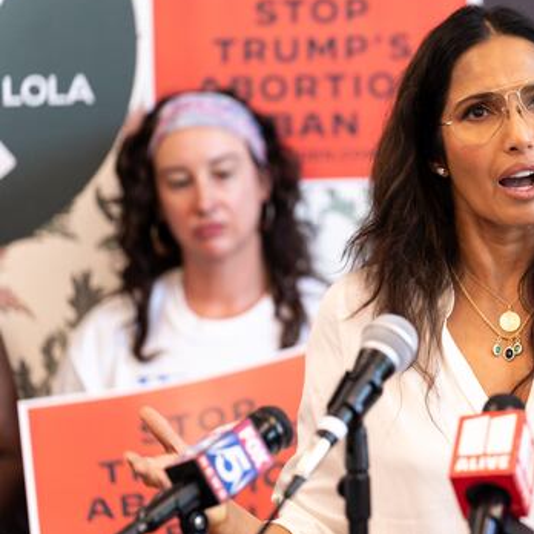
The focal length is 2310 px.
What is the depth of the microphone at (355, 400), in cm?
168.0
